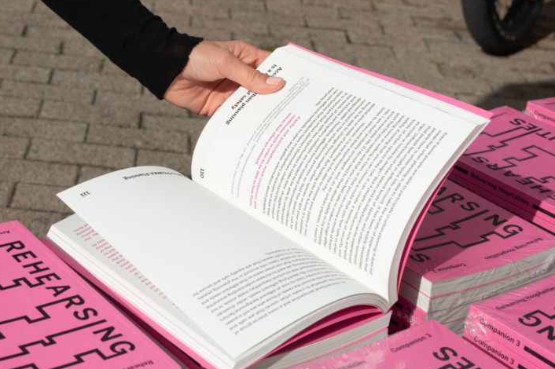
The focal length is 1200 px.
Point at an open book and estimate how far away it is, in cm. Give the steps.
Position in the image: (280, 206)
Edge pixels: (115, 290), (469, 107)
Size in pixels = sqrt((469 - 115)**2 + (290 - 107)**2) = 399 px
Actual size ~ 28.9 cm
Depth = focal length * actual size / size in pixels = 1200 * 28.9 / 399 = 86.9 cm
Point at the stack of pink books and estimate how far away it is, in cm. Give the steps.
Position in the image: (196, 365)
Edge pixels: (45, 242), (385, 336)
Size in pixels = sqrt((385 - 45)**2 + (336 - 242)**2) = 353 px
Actual size ~ 24.2 cm
Depth = focal length * actual size / size in pixels = 1200 * 24.2 / 353 = 82.3 cm
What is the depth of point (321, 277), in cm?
84.0
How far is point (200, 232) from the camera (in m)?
0.883
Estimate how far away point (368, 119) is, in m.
0.881
